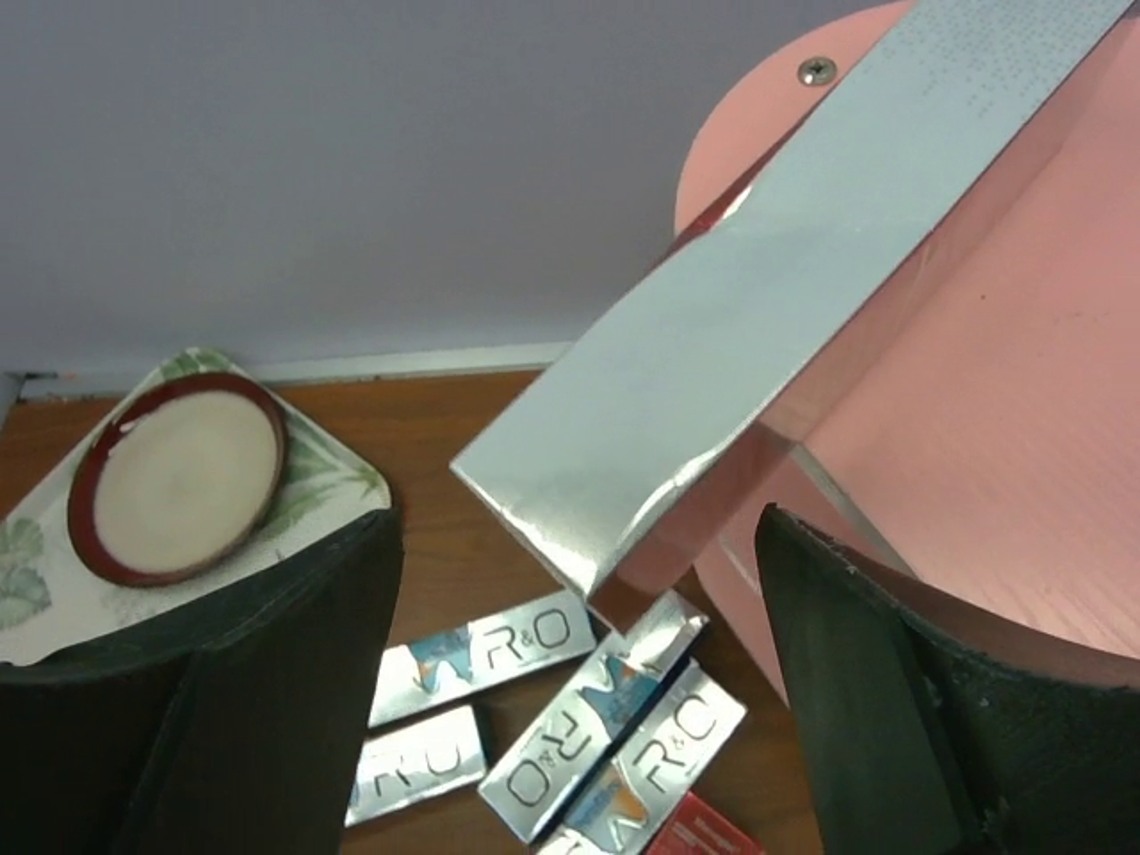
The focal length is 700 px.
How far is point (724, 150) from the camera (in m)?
0.23
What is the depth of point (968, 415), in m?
0.18
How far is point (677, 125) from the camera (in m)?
0.44
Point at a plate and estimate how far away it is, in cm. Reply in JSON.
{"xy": [175, 481], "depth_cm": 61.4}
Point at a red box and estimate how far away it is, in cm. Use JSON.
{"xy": [695, 829], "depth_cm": 42.8}
